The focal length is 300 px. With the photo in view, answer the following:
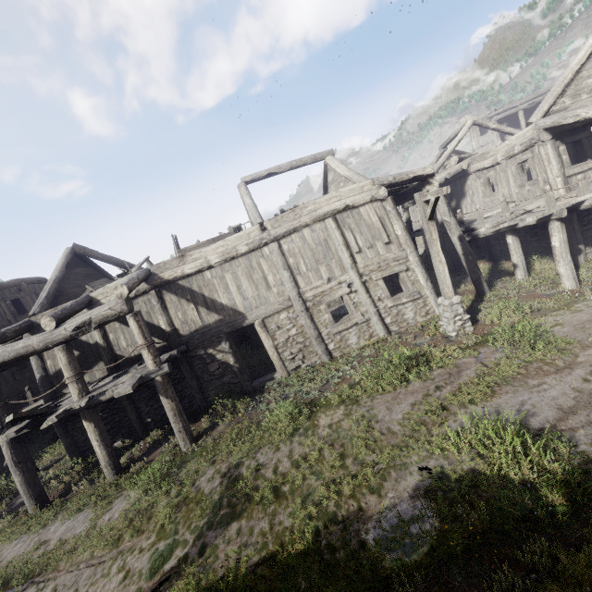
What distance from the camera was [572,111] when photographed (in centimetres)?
1068

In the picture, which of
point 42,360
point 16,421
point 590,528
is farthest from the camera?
point 42,360

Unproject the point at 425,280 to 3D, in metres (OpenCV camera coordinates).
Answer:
(5.14, -0.60, 11.70)

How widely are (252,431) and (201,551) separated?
3169 millimetres

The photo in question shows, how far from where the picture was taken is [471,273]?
11969 mm

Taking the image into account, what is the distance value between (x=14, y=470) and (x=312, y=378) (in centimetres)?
919

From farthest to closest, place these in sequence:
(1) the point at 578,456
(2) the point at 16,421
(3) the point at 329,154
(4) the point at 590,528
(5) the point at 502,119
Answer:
(5) the point at 502,119 → (3) the point at 329,154 → (2) the point at 16,421 → (1) the point at 578,456 → (4) the point at 590,528

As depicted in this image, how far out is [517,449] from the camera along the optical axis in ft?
15.1

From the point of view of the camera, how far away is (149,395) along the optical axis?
1114 cm

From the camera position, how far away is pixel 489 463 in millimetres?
4973

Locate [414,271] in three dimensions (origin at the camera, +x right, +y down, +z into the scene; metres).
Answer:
(4.71, -0.97, 11.73)

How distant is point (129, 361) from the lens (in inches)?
432

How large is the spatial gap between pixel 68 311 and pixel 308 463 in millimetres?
8580

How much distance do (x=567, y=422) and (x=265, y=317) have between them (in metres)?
8.65

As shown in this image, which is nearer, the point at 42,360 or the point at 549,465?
the point at 549,465

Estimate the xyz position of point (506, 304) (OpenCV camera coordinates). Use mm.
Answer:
(7093, 296, 9977)

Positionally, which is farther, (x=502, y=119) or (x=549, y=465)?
(x=502, y=119)

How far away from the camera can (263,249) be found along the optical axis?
11250 mm

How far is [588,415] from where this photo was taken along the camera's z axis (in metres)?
5.16

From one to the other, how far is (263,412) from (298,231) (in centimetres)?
655

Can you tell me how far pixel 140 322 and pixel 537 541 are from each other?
9539mm

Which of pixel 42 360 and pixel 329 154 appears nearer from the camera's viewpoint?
pixel 42 360

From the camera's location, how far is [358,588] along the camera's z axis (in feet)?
13.3
